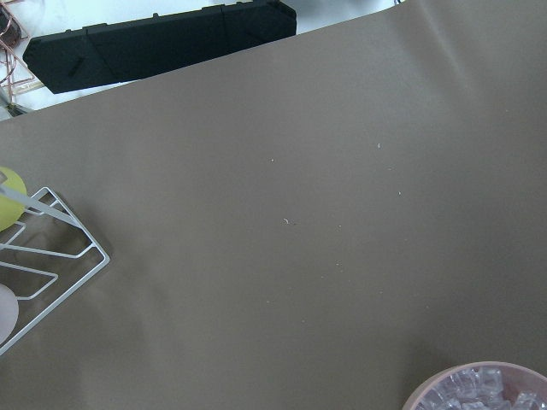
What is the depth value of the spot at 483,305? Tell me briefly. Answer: Roughly 48.9 cm from the viewpoint.
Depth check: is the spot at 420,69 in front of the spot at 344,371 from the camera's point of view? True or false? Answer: False
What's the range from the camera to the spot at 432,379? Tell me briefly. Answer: Around 40.4 cm.
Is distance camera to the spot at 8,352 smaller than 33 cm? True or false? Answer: False
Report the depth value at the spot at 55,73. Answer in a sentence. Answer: The camera is 59.3 cm from the spot at 55,73.
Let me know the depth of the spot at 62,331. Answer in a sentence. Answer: I'd estimate 48.0 cm.
